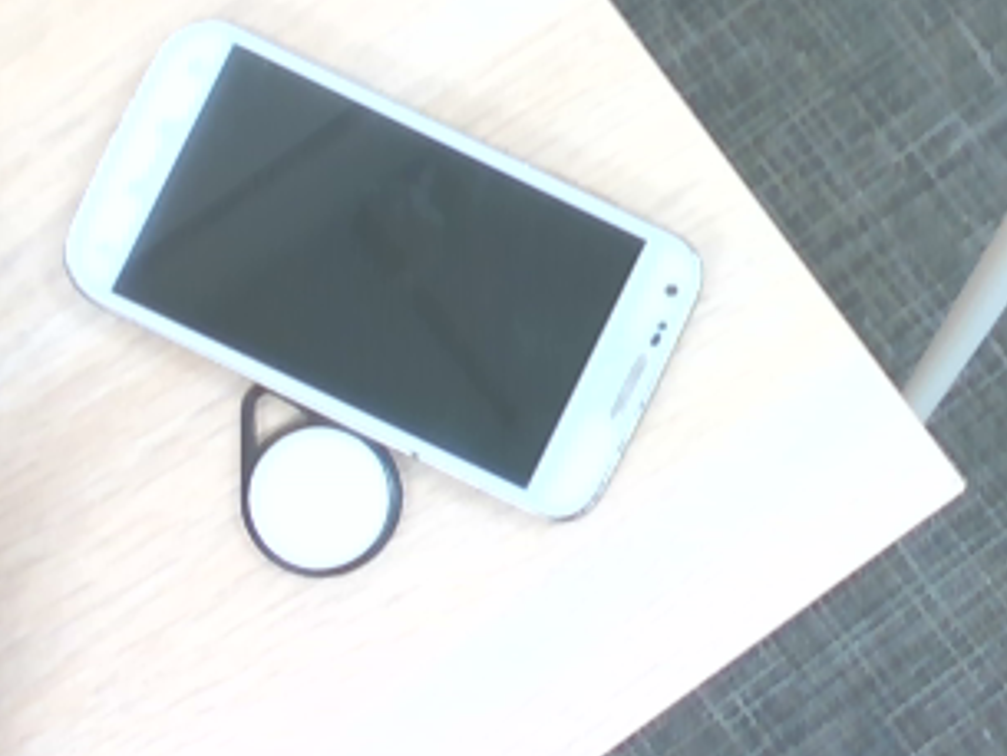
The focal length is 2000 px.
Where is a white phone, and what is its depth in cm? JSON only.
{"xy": [387, 269], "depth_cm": 43.2}
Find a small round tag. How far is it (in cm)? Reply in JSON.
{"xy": [321, 496], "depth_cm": 43.7}
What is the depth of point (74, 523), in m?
0.440
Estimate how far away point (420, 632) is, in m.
0.439
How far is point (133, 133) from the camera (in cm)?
43.4
